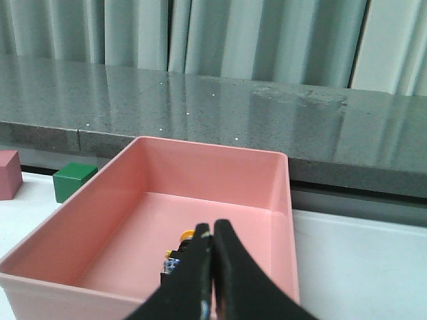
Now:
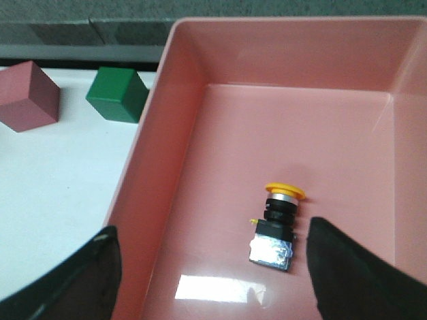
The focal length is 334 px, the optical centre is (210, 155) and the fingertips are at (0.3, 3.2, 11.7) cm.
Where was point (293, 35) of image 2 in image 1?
[210, 155]
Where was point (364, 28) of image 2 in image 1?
[250, 155]
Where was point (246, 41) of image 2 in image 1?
[180, 157]
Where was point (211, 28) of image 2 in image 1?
[160, 145]
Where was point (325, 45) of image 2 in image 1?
[229, 166]
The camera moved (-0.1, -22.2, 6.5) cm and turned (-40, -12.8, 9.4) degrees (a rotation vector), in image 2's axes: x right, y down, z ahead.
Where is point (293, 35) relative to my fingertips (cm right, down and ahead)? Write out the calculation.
Same point in image 1: (210, 155)
Lens distortion: small
Without the rotation = (210, 155) rotated by (40, 12.8, -9.4) degrees = (277, -138)
Disparity in y = -138 - 35 = -173 px
Pixels from centre = -138 - 155 = -293 px
Depth = (focal length × move down - pixels from centre × move ahead) / disparity = (334 × (-22.2) - (-293) × 6.5) / (-173) = (-7414.8 - (-1904.5)) / (-173) = -5510.3 / (-173) = 31.9 cm
Right of the camera ≈ 7.8 cm
Down from the camera ≈ -11.3 cm
From the fingertips = (right, down, depth) - fingertips = (7.8, -11.3, 31.9) - (0.3, 3.2, 11.7) = (7.5, -14.5, 20.2) cm
Is that point where the fingertips would close? no
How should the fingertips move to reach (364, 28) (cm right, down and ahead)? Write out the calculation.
Same point in image 1: (250, 155)
Lens distortion: small
Without the rotation = (250, 155) rotated by (40, 12.8, -9.4) degrees = (334, -155)
Disparity in y = -155 - 28 = -183 px
Pixels from centre = -155 - 155 = -310 px
Depth = (focal length × move down - pixels from centre × move ahead) / disparity = (334 × (-22.2) - (-310) × 6.5) / (-183) = (-7414.8 - (-2015)) / (-183) = -5399.8 / (-183) = 29.5 cm
Right of the camera ≈ 13.4 cm
Down from the camera ≈ -11.0 cm
From the fingertips = (right, down, depth) - fingertips = (13.4, -11.0, 29.5) - (0.3, 3.2, 11.7) = (13.1, -14.2, 17.8) cm
Is that point where the fingertips would close? no
